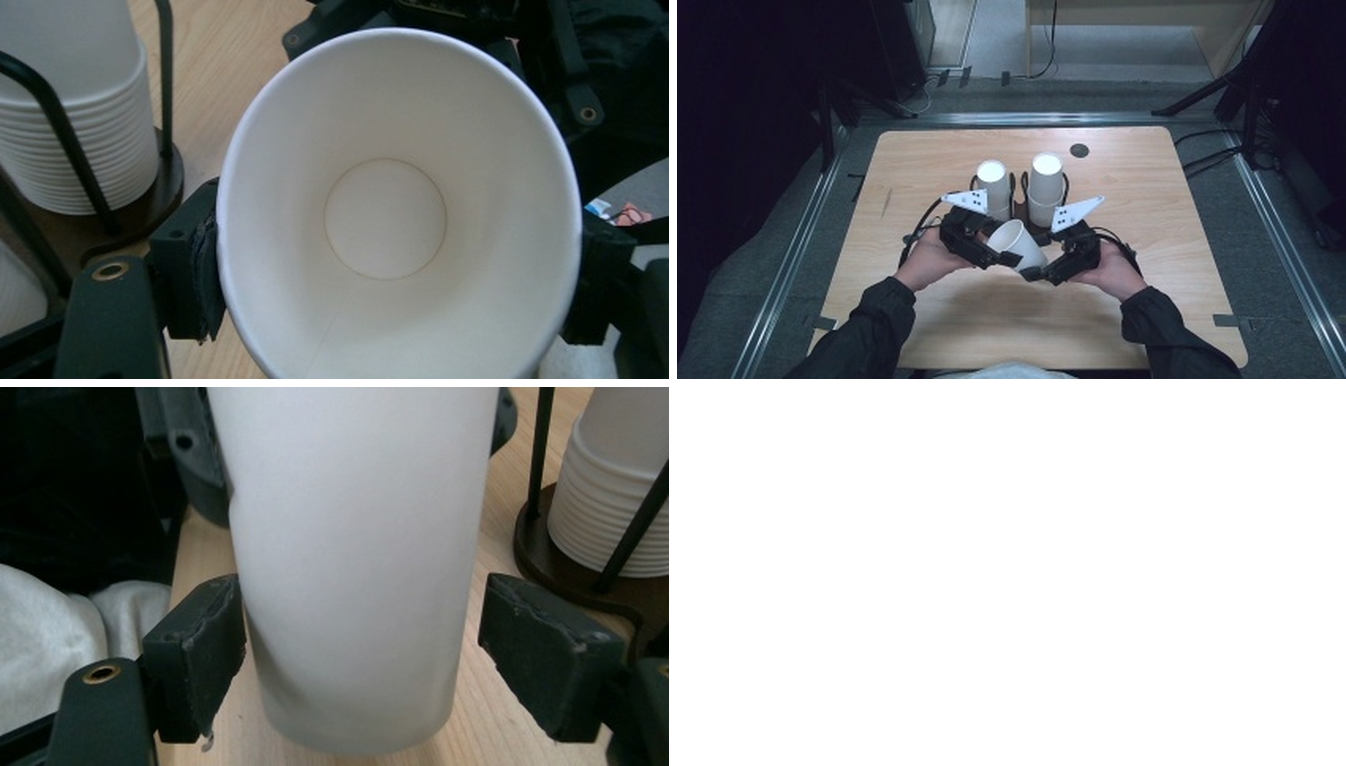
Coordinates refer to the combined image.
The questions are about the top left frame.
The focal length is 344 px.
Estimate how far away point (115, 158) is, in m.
0.178
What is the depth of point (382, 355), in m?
0.074
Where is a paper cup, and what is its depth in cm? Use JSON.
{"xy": [395, 205], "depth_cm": 10.7}
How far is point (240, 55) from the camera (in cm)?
34.6
